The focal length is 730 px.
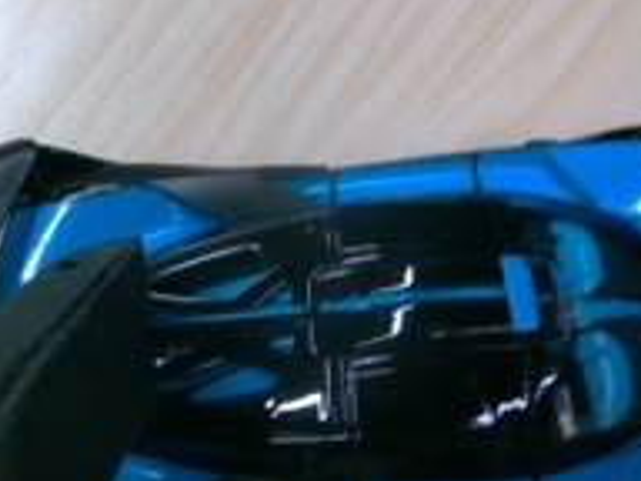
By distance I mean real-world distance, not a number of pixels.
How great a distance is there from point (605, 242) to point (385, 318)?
0.131 ft

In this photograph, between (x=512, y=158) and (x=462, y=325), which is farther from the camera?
(x=512, y=158)

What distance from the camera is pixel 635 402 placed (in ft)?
0.336

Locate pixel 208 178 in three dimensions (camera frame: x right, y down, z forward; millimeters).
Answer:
(-18, -10, 118)

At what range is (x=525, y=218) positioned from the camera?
11.4 cm

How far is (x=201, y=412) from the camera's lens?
0.092 metres

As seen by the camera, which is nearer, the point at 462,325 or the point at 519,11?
the point at 462,325

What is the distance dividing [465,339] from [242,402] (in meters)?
0.032

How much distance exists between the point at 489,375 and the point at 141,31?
11.9 centimetres

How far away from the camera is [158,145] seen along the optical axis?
15.7 cm

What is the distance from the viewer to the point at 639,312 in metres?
0.108

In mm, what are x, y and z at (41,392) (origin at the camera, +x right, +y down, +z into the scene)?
(-27, 15, 71)

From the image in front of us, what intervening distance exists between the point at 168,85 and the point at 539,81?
8.3cm

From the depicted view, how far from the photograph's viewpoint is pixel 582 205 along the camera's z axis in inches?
4.60

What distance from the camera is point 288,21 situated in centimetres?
17.1

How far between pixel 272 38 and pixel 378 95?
30 mm

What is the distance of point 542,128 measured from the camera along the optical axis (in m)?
0.155

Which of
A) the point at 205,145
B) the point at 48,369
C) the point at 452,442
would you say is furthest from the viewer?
the point at 205,145

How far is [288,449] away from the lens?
9.8 centimetres

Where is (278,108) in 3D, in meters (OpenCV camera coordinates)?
(-0.009, -0.029, 0.160)

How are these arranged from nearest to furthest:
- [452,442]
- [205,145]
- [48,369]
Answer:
[48,369] < [452,442] < [205,145]

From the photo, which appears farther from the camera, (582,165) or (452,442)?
(582,165)

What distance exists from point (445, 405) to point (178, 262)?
4.2 centimetres
